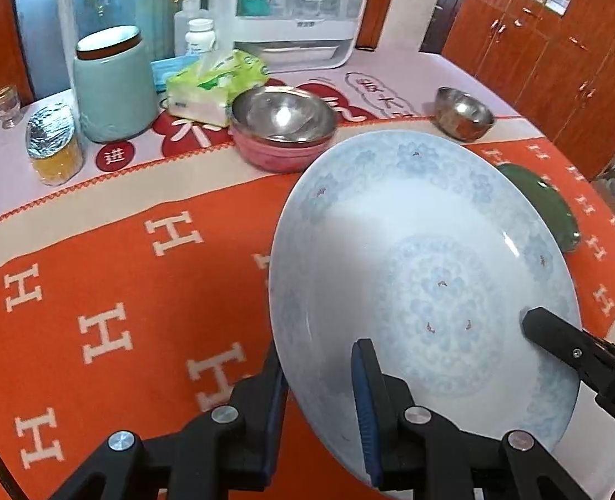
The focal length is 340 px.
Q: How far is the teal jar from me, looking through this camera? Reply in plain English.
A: About 32.4 centimetres from the camera.
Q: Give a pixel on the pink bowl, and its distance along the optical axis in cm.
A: x=282, y=127, 38.7 centimetres
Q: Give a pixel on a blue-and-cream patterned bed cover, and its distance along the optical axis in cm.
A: I can't see the blue-and-cream patterned bed cover here.
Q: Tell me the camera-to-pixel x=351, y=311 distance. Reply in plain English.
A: Roughly 13.3 centimetres from the viewpoint.
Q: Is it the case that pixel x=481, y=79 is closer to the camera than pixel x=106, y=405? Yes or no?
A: No.
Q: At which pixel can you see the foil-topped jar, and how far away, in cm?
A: x=52, y=144, 30.7 centimetres
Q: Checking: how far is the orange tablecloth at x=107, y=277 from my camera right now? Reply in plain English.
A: 27.5 centimetres from the camera.
